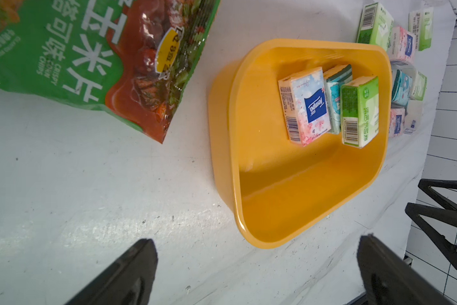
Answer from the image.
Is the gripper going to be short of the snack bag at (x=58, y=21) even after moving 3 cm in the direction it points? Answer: Yes.
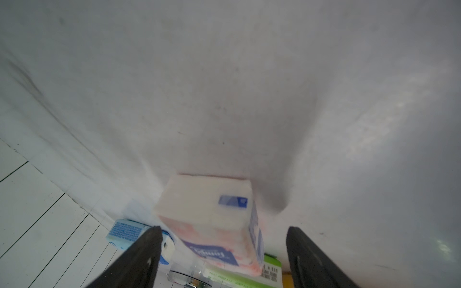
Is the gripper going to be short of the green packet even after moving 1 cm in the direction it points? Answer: Yes.
